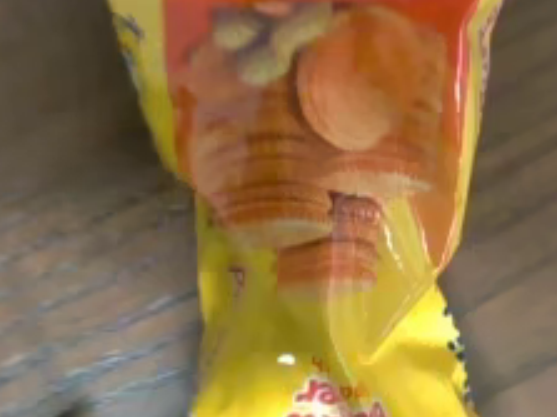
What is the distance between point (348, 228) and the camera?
0.110m

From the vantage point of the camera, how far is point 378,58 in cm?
10.8

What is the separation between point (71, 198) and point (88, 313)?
2.1 centimetres

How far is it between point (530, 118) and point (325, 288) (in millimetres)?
60

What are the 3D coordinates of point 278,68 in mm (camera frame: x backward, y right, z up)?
(-109, 0, 19)

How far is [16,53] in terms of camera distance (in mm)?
144

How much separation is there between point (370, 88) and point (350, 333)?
3.3 cm

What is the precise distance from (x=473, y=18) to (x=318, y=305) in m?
0.044

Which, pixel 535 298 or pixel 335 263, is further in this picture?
pixel 535 298

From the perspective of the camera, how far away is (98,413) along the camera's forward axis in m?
0.147

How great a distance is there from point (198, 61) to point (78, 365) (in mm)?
65

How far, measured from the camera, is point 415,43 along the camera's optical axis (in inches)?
4.27

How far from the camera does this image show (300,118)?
0.358ft

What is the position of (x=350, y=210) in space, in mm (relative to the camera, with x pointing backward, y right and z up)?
(-110, 10, 0)

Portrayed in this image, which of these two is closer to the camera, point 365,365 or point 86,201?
point 365,365

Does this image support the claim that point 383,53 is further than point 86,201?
No

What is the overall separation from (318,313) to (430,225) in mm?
20

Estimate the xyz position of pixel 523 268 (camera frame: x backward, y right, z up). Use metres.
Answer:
(-0.148, 0.045, -0.011)

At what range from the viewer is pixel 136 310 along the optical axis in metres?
0.146

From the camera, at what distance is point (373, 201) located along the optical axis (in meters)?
0.110

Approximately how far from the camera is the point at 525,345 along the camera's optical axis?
0.149 m
